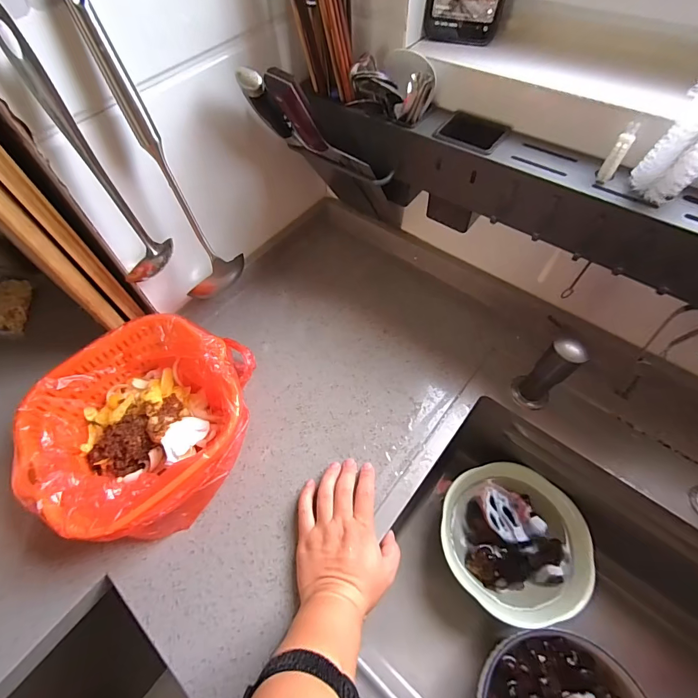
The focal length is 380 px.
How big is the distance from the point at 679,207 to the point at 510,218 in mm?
135

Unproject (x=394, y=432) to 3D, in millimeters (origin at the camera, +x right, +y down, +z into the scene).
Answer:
(56, 105, 500)

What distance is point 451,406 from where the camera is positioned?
519 millimetres

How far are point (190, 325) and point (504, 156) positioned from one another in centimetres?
40.4

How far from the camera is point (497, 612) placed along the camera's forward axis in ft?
1.637

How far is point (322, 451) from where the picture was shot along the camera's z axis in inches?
19.07

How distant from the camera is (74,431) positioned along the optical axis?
465mm

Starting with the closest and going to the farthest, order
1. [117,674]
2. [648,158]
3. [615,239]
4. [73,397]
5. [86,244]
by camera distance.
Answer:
[648,158] → [615,239] → [86,244] → [73,397] → [117,674]

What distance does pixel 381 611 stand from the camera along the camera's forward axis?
0.575 metres

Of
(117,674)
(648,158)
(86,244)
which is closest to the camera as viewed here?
(648,158)

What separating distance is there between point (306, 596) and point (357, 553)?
0.207ft

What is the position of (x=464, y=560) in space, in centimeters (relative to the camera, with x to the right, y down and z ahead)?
(15.6, 28.8, 55.8)

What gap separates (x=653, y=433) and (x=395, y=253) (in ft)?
1.352

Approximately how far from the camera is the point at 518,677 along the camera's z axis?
1.614 ft

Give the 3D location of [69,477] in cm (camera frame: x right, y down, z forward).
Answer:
(-29.6, 13.5, 39.3)

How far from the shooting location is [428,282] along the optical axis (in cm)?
61.5

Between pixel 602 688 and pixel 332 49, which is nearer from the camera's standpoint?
pixel 332 49

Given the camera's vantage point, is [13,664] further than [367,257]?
No

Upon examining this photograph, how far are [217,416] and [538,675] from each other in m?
0.492

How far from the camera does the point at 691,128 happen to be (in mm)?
309

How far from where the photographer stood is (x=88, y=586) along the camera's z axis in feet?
1.360

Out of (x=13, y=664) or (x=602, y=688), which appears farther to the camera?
(x=602, y=688)

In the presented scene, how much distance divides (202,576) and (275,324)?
0.335 metres
